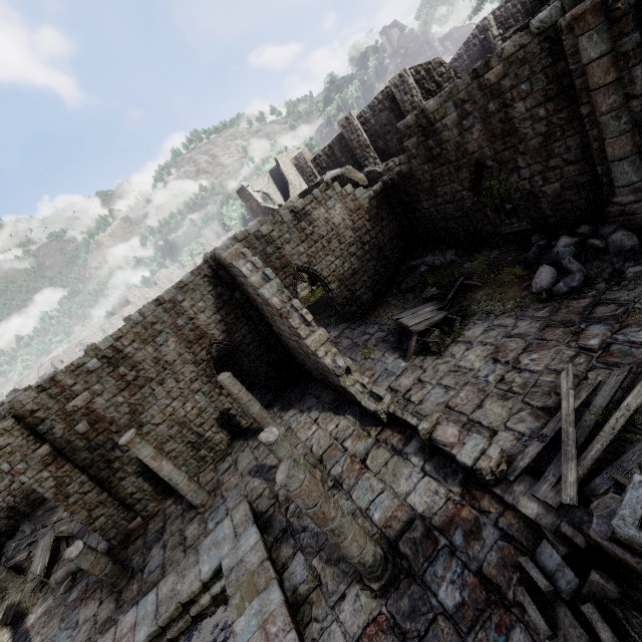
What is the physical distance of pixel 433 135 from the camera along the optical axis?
1307 cm

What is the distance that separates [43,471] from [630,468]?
16.8m

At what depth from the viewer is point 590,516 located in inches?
184

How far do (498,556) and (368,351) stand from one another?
28.3ft

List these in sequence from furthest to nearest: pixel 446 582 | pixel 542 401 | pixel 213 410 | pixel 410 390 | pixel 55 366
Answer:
pixel 55 366
pixel 213 410
pixel 410 390
pixel 542 401
pixel 446 582

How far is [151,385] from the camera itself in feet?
43.7

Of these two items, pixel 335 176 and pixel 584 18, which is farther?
pixel 335 176

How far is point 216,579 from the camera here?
894cm

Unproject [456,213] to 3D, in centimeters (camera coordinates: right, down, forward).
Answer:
(625, -496, 1477)

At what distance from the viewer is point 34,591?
43.8ft

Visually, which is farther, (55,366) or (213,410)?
(55,366)

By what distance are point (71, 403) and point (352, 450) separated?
34.9ft

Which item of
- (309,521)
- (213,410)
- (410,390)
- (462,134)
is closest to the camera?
(309,521)

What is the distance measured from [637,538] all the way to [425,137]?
46.3 feet

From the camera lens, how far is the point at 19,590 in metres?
14.0

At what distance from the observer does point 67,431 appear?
12.2 metres

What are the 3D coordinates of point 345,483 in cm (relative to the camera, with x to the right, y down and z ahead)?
(68, 451, 893)

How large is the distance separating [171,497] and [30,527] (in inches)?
474

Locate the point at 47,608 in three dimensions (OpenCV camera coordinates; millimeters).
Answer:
(-10551, 11093, 12391)

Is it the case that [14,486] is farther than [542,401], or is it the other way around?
[14,486]

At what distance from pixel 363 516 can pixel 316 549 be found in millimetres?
1406

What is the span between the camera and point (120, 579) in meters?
10.8

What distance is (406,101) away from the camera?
21.0 m
